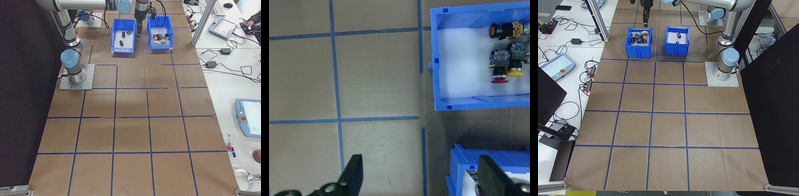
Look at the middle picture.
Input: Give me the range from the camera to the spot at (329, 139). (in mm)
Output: About 546 millimeters.
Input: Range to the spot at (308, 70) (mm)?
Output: About 530 millimeters.
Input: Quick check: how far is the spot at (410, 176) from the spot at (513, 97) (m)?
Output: About 0.339 meters.
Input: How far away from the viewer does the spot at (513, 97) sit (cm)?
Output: About 43.7 centimeters.
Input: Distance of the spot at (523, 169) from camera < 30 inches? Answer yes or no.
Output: Yes.
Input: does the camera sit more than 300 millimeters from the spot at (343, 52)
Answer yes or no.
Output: Yes.
